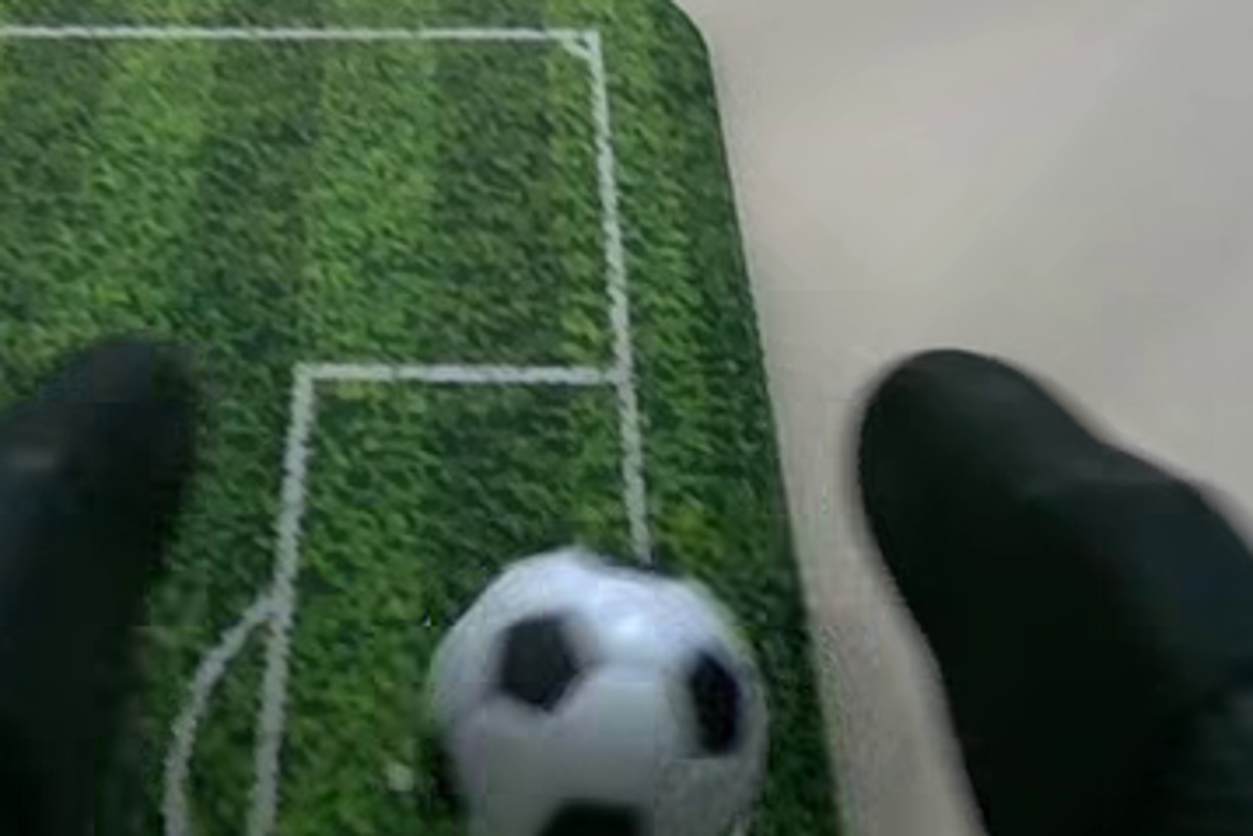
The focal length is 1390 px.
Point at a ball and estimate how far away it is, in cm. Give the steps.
Position in the image: (593, 722)
Edges: (428, 724), (768, 724)
Size in the image = 768 - 428 = 340 px
Actual size ≈ 2.5 cm
Depth = focal length × actual size / size in the image = 1390 × 2.5 / 340 = 10.2 cm
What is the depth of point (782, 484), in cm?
13.1
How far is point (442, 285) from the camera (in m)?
0.149
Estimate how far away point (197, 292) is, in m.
0.150
